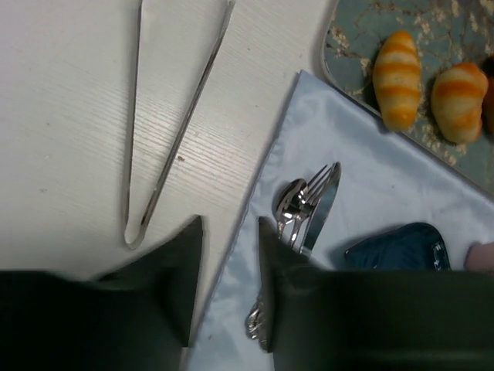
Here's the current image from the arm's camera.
- How much is the width of the bread @ [397, 66]? [centimeters] Just the number.
= 5
- Quick one: the tray @ [448, 30] or the bread @ [397, 66], which is farther out from the camera?
= tray
- The bread @ [397, 66] from the tray @ [448, 30], distance? [centimeters] Just the number.
= 18
